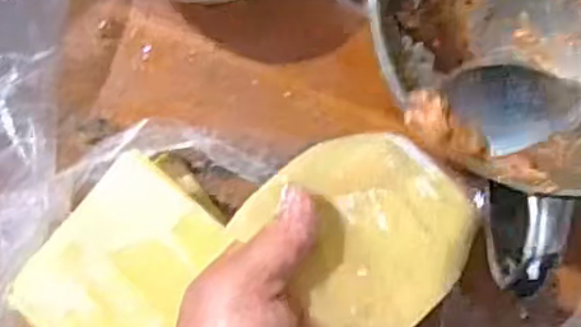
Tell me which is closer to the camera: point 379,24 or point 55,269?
point 379,24

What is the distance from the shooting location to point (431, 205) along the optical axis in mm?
315

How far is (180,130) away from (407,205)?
0.401ft

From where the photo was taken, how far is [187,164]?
0.400m

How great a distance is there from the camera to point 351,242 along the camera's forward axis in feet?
1.030

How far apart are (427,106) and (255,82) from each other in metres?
0.152

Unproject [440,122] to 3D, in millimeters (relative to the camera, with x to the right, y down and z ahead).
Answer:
(55, -15, 277)

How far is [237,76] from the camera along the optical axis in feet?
1.343

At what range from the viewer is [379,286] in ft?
1.013

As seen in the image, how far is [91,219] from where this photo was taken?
0.344 m

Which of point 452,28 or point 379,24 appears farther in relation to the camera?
point 452,28

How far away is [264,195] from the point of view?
1.030 feet

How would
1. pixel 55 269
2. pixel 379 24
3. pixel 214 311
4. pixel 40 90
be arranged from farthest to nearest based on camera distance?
1. pixel 40 90
2. pixel 55 269
3. pixel 379 24
4. pixel 214 311

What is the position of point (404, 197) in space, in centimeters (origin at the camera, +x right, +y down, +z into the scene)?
(4.7, 1.4, 31.7)

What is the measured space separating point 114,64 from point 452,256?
0.680 ft

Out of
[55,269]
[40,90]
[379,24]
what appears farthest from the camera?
[40,90]

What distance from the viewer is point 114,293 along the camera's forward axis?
34.6 cm

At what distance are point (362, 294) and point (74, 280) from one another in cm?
12.8

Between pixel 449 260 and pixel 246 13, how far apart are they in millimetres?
180

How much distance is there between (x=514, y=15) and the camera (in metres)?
0.404

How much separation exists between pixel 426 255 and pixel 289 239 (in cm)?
6.2

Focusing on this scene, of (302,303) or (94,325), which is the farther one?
(94,325)

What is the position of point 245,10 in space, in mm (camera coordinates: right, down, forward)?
(-25, -84, 412)
